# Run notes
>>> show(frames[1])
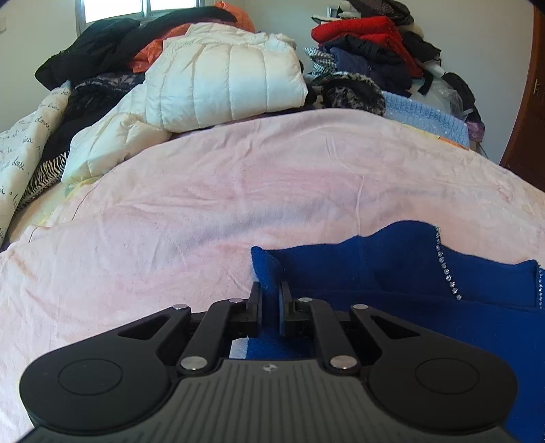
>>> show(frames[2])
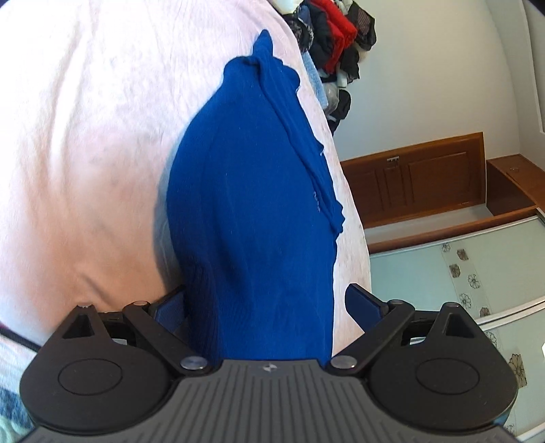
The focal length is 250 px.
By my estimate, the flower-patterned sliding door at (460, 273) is 128.2 cm from the camera.
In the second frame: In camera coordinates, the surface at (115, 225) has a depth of 11.1 cm.
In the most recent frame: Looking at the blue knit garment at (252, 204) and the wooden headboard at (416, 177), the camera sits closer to the blue knit garment.
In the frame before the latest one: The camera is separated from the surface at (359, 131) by 36.8 cm.
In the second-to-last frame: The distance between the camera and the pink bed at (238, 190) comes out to 25.3 cm.
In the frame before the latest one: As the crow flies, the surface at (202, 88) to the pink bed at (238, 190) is 22.2 cm.
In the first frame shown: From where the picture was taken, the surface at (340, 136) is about 34.0 cm away.
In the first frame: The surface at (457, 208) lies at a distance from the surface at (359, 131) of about 19.6 cm.
